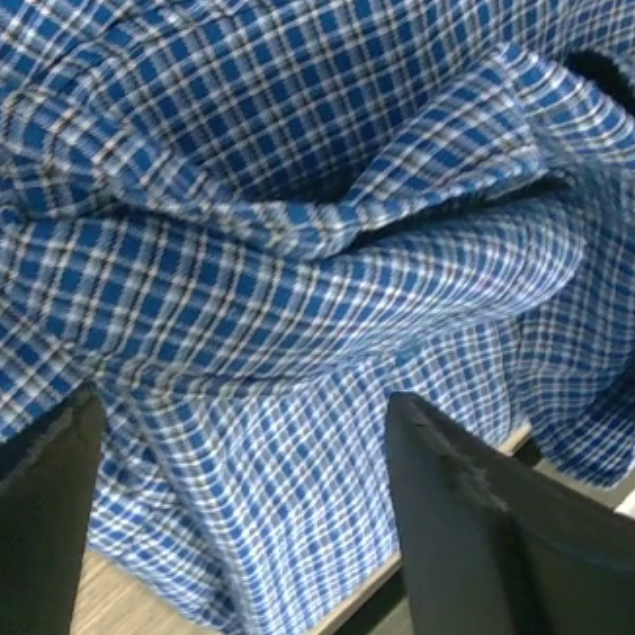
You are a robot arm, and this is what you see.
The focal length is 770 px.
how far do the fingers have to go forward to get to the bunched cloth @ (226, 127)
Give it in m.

0.042 metres

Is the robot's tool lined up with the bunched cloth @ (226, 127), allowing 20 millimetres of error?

no

